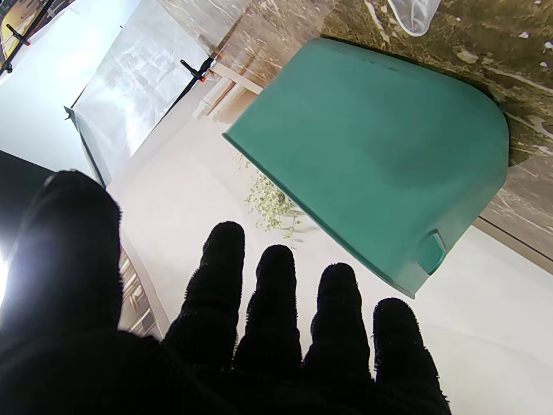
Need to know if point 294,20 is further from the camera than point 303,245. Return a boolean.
False
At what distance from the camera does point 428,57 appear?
24.8 cm.
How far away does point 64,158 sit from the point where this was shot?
Approximately 272.6 cm.
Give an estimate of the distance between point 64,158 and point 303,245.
About 290.4 cm, straight-line.
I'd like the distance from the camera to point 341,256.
Estimated at 65.0 cm.
